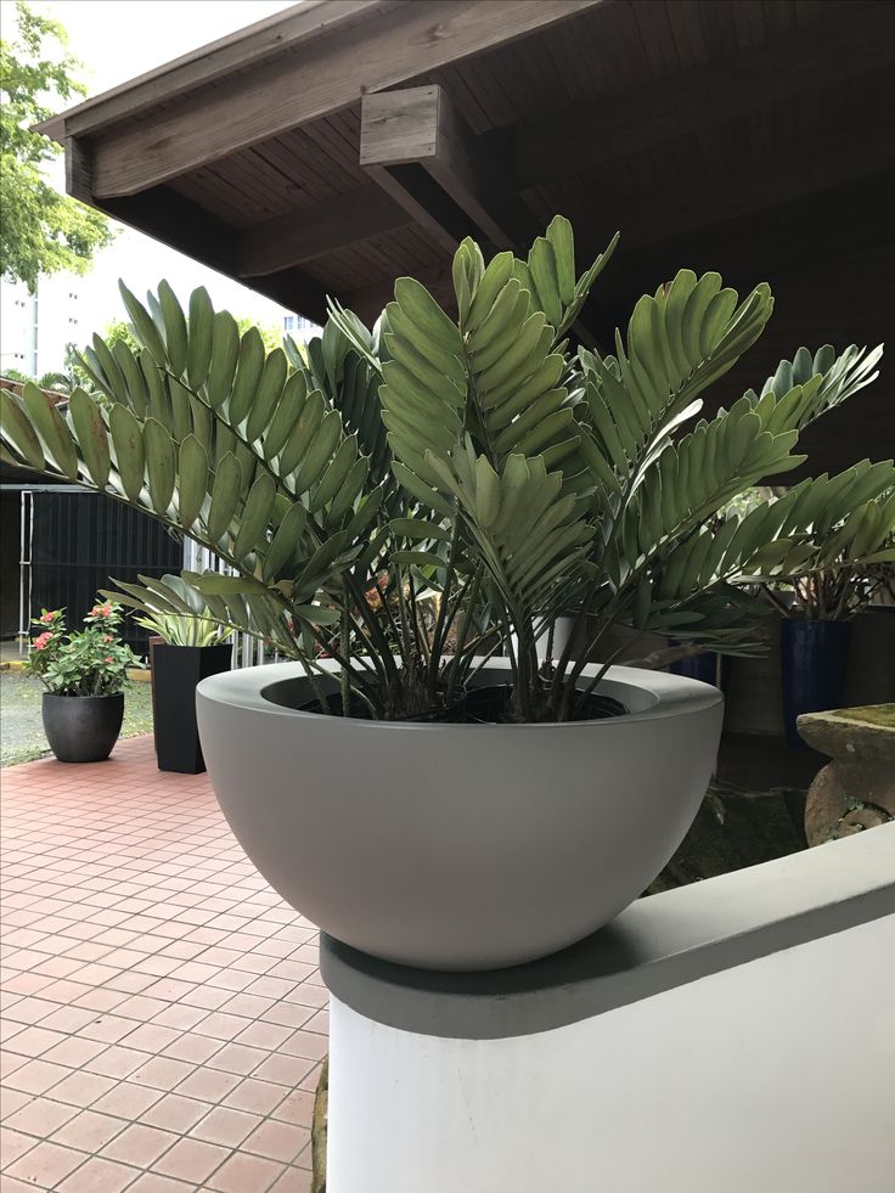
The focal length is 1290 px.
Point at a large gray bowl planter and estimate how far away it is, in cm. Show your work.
Location: (460, 814)
Edge pixels: (223, 810), (693, 817)
Apparent size = √((693 - 223)² + (817 - 810)²) = 470 px
Real size ≈ 79.0 cm
Distance from the camera = focal length × real size / apparent size = 1290 × 79.0 / 470 = 216.8 cm
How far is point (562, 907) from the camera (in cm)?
219.7
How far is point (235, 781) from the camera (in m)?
2.216
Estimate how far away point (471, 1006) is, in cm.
224.4
